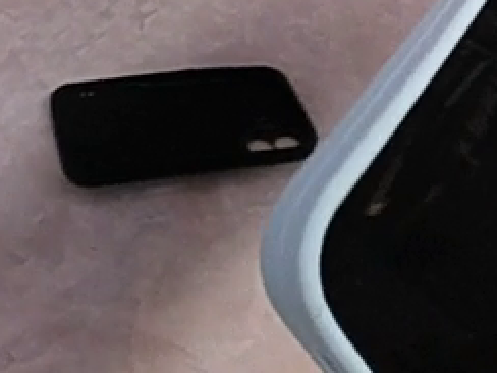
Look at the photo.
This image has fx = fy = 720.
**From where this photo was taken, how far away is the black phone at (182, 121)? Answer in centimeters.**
I'd estimate 42.6 centimeters.

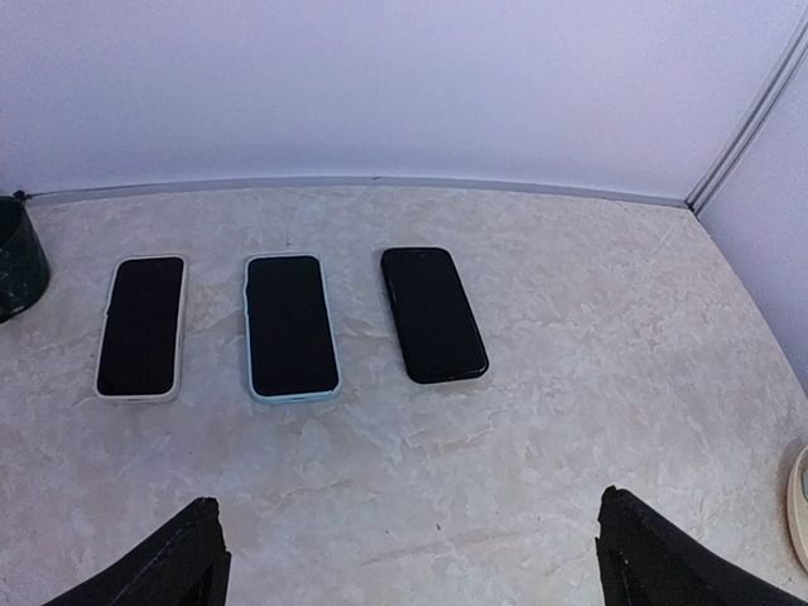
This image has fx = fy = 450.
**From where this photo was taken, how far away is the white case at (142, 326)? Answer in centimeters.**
I'd estimate 34.3 centimeters.

